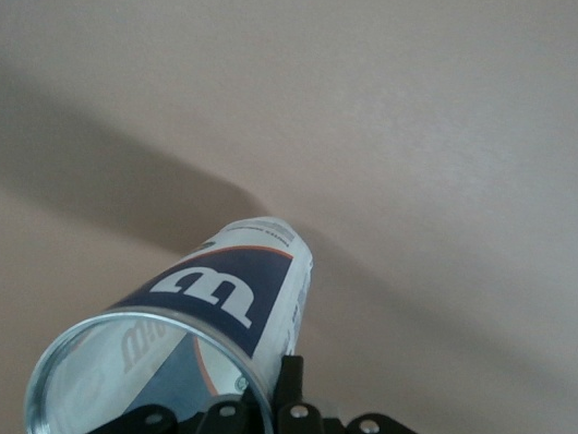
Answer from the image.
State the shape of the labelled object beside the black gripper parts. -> Cylindrical
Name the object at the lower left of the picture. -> A can
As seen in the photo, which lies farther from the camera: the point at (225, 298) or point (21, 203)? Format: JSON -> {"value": "point (21, 203)"}
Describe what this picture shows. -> A can with a white and dark blue label is tilted next to black gripper fingers, with a plain pale surface and soft shadows behind it.
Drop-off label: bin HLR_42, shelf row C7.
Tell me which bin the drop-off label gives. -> The drop-off label gives bin HLR_42.
